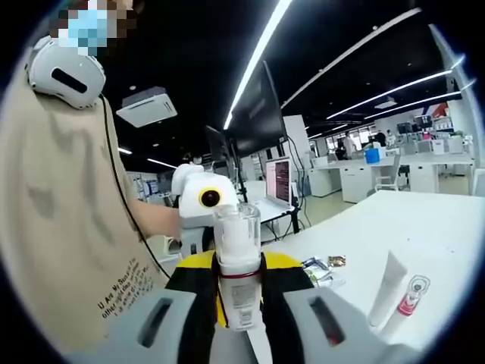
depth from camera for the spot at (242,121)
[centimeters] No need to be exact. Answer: 96 centimeters, roughly.
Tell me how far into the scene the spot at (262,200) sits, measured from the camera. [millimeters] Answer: 1016 millimeters.
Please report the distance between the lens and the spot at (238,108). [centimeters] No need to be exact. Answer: That's 99 centimeters.
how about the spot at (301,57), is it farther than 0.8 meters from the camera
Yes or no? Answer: Yes.
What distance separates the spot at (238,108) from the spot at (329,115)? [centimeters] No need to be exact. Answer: That's roughly 500 centimeters.
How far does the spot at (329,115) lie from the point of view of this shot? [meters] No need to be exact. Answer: About 4.51 meters from the camera.
